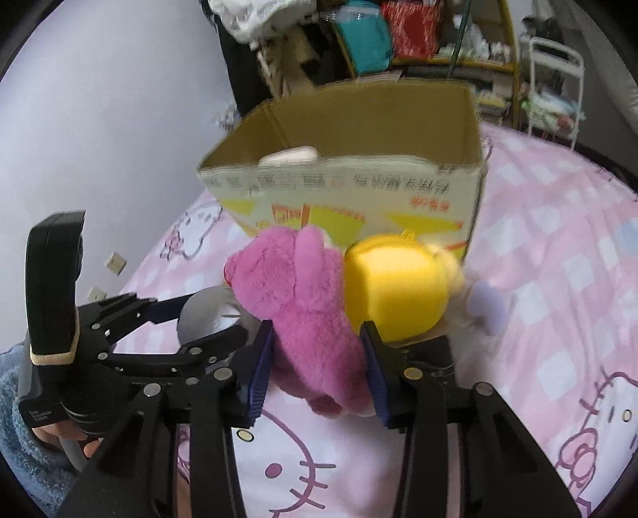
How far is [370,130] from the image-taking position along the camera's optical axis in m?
0.246

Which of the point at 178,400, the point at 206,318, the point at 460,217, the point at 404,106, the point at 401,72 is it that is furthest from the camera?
the point at 401,72

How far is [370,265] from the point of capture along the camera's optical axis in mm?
159

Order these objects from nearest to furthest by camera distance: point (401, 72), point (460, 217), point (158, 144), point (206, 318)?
1. point (460, 217)
2. point (206, 318)
3. point (401, 72)
4. point (158, 144)

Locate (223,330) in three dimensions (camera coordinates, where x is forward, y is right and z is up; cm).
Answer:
(15.4, -6.4, -4.5)

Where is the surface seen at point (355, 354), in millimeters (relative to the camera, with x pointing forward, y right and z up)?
(102, 17, -39)

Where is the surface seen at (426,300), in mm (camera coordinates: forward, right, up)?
(151, 72, -24)

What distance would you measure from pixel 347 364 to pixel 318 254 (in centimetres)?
5.1

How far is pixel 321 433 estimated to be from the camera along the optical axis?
0.159 meters

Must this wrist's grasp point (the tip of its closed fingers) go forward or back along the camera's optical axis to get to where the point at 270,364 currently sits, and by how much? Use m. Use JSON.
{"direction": "back", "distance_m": 0.029}

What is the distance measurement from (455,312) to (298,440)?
156 mm

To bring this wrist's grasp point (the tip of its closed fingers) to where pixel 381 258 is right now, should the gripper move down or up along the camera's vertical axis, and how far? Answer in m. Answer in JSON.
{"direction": "up", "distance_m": 0.041}

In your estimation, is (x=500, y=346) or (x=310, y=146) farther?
(x=310, y=146)

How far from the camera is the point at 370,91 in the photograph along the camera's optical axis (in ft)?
0.661

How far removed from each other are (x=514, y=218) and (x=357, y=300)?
187 millimetres

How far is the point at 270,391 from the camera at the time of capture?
0.186 meters

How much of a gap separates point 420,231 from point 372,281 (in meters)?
0.048

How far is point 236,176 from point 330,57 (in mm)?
1106

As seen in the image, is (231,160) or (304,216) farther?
(231,160)

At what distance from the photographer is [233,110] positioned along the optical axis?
3.165 feet

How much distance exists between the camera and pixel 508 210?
193mm

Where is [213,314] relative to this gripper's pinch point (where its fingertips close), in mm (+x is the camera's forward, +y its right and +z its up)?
(32, -75, 1)

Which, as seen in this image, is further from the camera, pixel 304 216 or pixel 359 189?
pixel 304 216

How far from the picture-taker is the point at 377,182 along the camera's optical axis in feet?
0.439

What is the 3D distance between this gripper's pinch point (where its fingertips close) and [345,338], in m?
0.027

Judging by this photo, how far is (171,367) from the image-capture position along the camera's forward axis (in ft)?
0.367

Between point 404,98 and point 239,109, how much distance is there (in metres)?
1.010
